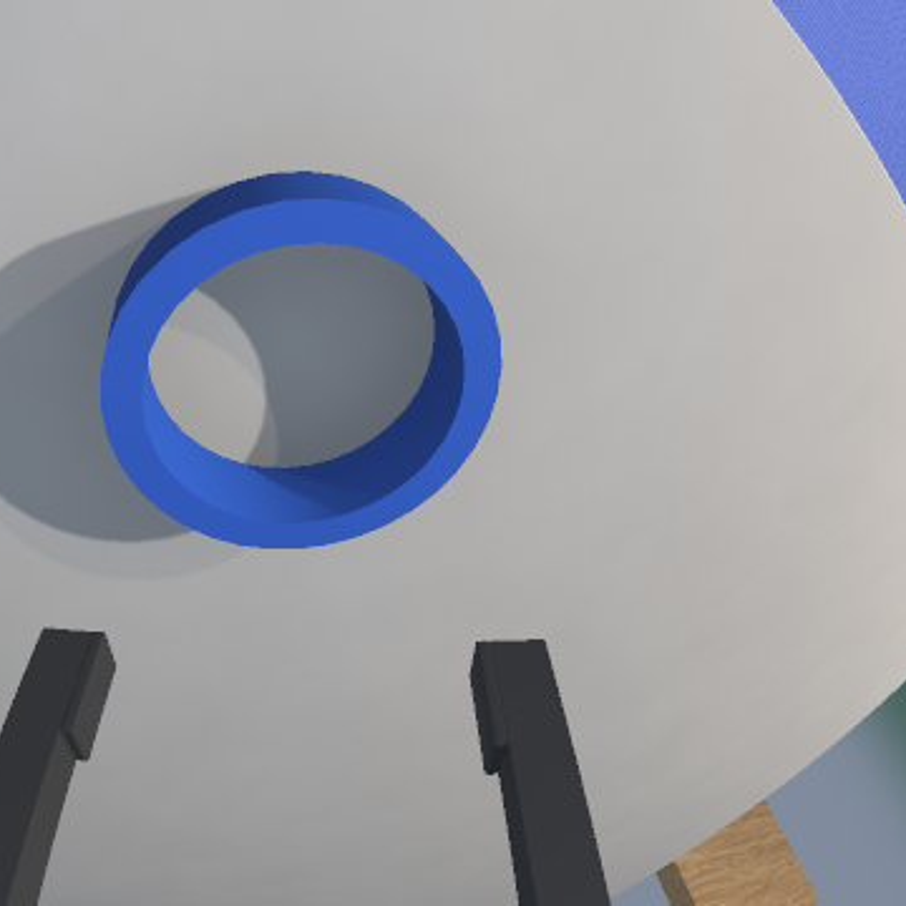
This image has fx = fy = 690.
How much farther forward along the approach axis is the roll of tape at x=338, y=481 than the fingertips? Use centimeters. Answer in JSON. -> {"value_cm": 7.8}
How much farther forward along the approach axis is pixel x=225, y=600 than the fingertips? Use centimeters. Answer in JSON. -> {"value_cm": 8.5}
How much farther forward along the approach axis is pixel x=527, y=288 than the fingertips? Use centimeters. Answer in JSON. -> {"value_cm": 9.5}
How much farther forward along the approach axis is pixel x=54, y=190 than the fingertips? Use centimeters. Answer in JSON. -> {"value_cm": 6.8}
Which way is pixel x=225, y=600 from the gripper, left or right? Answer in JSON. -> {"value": "left"}
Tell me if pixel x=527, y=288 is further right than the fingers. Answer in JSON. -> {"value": true}
